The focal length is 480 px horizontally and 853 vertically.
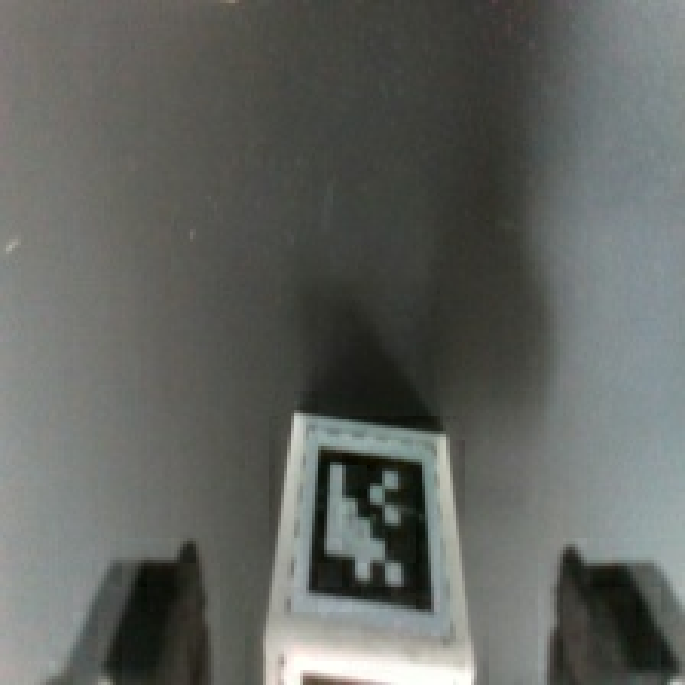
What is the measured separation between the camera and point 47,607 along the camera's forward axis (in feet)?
0.38

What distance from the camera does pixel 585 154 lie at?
0.257 ft

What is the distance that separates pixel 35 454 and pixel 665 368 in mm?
126

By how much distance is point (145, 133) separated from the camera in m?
0.08

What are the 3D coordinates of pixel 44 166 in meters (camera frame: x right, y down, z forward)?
(-0.052, -0.016, 0.083)

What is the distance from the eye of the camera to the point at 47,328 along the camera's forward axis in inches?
3.65

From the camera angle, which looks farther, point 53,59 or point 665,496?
point 665,496

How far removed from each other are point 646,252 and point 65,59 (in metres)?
0.10

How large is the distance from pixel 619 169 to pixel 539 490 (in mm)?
39

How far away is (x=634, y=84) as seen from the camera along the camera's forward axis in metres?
0.07

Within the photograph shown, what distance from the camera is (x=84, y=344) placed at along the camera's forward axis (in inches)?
3.67

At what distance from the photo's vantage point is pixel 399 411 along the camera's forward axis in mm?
95

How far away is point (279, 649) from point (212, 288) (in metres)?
0.04

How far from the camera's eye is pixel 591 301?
8.6cm

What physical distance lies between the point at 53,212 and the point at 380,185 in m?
0.06

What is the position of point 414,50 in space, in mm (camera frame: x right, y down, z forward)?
(10, -25, 75)

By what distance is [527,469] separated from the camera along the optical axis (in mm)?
98

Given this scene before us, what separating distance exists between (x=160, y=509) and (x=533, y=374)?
7.9cm

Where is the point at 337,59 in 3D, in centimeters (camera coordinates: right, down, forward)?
(-0.2, -2.4, 7.5)
